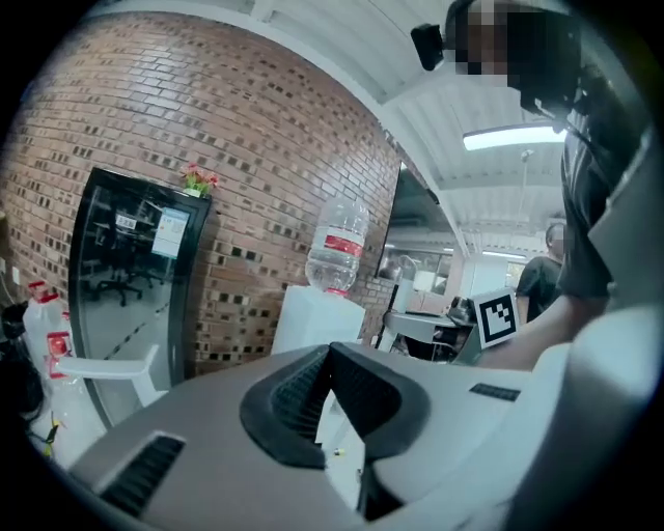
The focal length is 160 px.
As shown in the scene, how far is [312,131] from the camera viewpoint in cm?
87.2

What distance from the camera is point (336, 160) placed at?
1.022 metres

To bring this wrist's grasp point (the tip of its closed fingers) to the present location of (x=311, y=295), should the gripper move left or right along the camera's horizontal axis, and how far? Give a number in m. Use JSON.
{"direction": "left", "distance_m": 0.110}

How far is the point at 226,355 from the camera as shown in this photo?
0.746m

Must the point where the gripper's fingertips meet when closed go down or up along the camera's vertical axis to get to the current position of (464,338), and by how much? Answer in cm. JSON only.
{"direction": "down", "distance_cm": 4.7}

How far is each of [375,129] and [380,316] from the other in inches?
75.89

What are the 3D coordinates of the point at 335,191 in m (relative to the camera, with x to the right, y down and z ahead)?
(0.006, -0.510, 1.056)

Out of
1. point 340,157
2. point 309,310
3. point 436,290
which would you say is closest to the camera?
point 309,310

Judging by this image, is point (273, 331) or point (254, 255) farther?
point (273, 331)

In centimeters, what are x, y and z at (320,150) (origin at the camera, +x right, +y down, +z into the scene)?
(-10.0, -76.4, 93.1)

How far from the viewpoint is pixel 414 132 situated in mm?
1623

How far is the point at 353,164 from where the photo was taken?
111.5 centimetres

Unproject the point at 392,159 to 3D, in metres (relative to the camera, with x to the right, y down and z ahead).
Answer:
(0.606, -1.089, 1.411)

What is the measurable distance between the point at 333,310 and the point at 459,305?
1.602 ft

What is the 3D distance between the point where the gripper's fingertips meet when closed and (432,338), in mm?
150

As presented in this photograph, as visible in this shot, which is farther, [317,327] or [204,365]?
[204,365]

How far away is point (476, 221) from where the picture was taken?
3136 mm

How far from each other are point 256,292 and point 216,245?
0.338 metres

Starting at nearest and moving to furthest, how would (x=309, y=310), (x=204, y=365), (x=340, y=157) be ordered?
(x=309, y=310)
(x=204, y=365)
(x=340, y=157)

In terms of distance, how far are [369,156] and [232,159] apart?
109.5 centimetres

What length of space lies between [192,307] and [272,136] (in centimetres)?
104.3

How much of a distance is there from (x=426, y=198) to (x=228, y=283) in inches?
57.03

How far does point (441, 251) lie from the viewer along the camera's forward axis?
1.374 meters

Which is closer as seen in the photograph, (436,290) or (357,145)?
(357,145)

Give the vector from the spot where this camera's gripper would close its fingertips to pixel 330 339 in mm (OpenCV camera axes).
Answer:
(-27, 279, 526)

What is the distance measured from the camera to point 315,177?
94.9cm

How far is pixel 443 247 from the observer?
1.395 meters
